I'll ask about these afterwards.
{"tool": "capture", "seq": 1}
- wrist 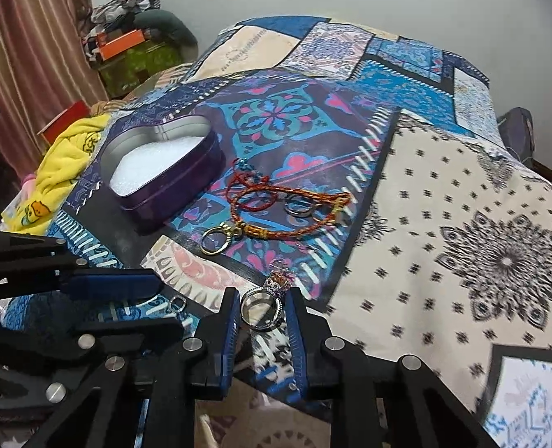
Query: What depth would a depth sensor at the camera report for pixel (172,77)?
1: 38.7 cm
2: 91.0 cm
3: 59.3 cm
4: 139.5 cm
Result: 2
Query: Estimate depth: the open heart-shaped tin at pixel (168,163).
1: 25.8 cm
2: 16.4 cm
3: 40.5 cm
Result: 2
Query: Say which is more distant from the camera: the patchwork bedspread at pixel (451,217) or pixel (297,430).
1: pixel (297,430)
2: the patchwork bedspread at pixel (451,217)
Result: 2
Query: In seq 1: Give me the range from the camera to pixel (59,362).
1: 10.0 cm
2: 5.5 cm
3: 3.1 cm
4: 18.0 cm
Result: 2
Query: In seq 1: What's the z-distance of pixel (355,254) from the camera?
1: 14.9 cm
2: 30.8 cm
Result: 1
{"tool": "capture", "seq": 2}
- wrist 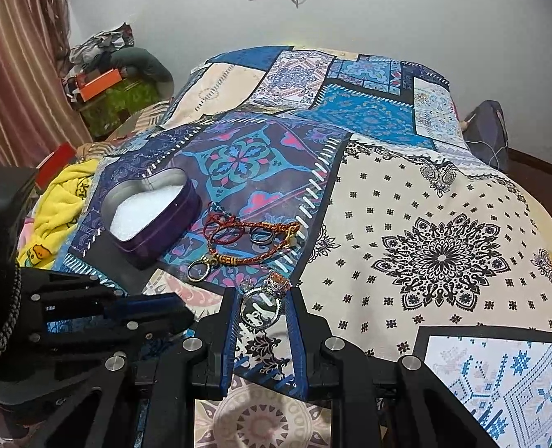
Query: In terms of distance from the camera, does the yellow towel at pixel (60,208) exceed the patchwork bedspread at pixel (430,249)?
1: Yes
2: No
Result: 1
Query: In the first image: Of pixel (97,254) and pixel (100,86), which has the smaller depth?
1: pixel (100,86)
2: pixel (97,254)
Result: 2
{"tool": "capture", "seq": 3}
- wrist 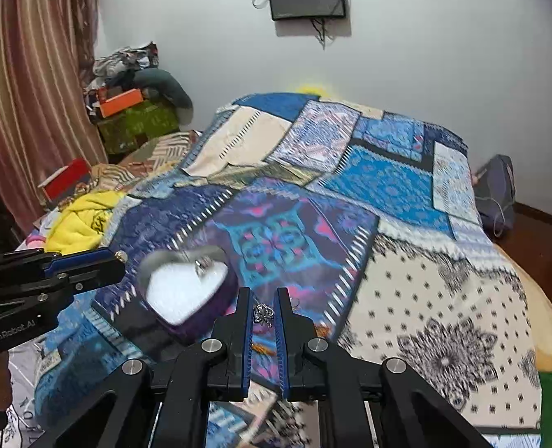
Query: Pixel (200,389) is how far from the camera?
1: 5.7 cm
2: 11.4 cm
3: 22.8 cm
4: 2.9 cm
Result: 1
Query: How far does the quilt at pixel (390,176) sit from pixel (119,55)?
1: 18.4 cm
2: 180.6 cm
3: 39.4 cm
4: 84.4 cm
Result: 2
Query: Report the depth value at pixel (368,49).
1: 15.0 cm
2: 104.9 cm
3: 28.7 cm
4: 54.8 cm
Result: 2
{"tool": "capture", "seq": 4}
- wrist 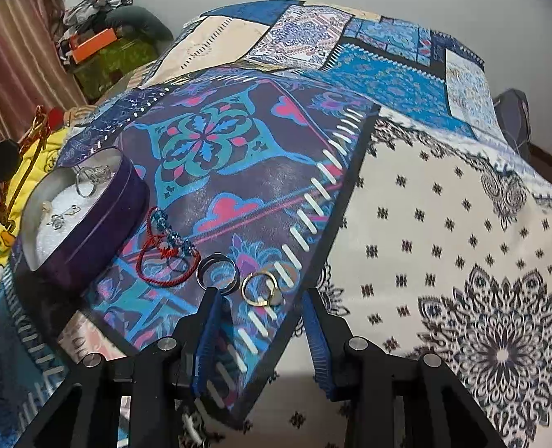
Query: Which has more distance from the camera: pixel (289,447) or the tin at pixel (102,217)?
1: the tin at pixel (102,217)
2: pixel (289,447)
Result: 1
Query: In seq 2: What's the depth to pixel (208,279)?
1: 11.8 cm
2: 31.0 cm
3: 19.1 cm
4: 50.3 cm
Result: 3
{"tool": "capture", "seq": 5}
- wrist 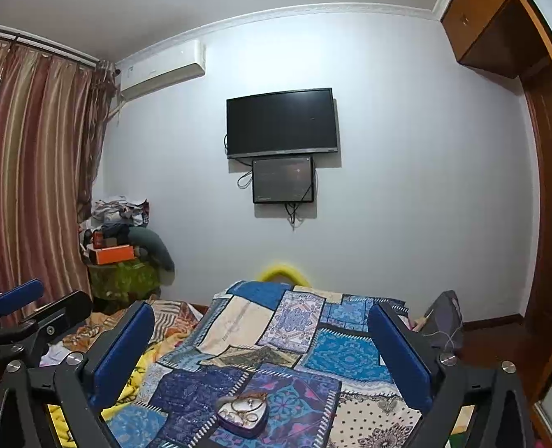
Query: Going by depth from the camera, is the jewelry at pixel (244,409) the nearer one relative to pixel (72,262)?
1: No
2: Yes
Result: 2
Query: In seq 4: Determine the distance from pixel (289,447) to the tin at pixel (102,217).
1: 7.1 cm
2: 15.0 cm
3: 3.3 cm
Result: 2
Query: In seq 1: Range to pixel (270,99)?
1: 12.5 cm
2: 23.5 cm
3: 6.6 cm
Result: 2
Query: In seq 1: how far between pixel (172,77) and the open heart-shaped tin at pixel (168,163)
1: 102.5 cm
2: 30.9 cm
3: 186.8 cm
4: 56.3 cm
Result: 1
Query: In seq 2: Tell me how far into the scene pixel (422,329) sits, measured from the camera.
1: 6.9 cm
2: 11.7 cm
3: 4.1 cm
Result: 2
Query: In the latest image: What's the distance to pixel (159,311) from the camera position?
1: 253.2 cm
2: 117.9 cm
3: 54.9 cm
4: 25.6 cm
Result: 2
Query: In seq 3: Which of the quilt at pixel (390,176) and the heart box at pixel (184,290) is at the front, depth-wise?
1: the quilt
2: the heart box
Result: 2
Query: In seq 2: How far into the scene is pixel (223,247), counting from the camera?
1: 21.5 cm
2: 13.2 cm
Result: 1
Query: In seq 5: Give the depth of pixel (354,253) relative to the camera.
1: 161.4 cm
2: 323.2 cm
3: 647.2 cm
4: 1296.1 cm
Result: 1
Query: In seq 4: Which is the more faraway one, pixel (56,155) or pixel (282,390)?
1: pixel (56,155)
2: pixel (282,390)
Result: 1
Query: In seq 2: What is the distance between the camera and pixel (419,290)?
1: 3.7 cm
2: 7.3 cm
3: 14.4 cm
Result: 3
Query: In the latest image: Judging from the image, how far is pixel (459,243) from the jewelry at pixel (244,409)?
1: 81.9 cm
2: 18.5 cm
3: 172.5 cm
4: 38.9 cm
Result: 3
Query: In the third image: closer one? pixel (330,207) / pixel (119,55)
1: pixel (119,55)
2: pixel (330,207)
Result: 2
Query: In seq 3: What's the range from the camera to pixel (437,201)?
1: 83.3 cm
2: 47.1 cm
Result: 2
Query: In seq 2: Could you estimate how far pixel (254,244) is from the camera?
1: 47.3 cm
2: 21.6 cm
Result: 2
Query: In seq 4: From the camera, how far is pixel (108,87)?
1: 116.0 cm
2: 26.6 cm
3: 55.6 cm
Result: 1
